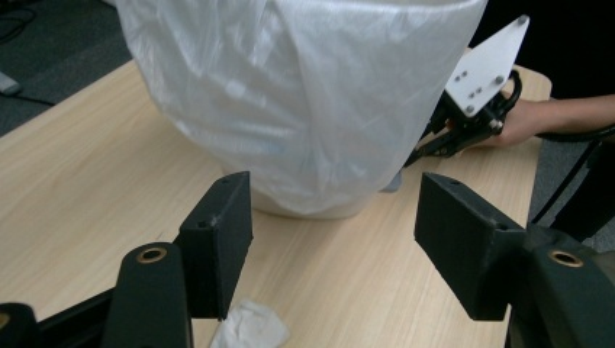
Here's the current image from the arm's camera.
- pixel x=338, y=15 vs the crumpled tissue at pixel x=250, y=326 farther: The crumpled tissue at pixel x=250, y=326.
- front-most of pixel x=19, y=106, pixel x=357, y=299: Pixel x=357, y=299.
- camera depth of pixel x=566, y=163: 131.7 cm.
- pixel x=451, y=79 z distance from camera: 30.0 cm.
- distance camera to pixel x=244, y=79: 16.6 cm.
- 3D dist the crumpled tissue at pixel x=250, y=326 to pixel x=19, y=106: 162.8 cm.
- dist pixel x=566, y=163 to pixel x=451, y=79: 139.5 cm.
